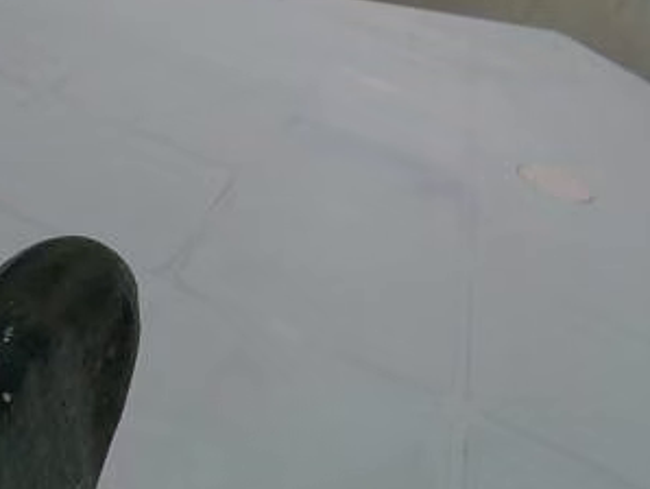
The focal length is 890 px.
The nearer to the camera, of the spot at pixel (x=79, y=92) and the spot at pixel (x=441, y=75), is the spot at pixel (x=79, y=92).
The estimated depth of the spot at pixel (x=306, y=186) from the camera is 439 millimeters.
distance from the spot at pixel (x=646, y=118) to the spot at pixel (x=441, y=75) is roughly 209 millimeters
The camera sees the spot at pixel (x=646, y=118) at a depth of 785 millimeters.
In camera coordinates, the spot at pixel (x=570, y=186) has a depth of 548 millimeters.
Relative to the spot at pixel (x=607, y=481), the spot at pixel (x=308, y=27) is further back by 435 millimeters.
The estimated distance from the spot at pixel (x=570, y=186) to the spot at pixel (x=607, y=481) is 287 millimeters.
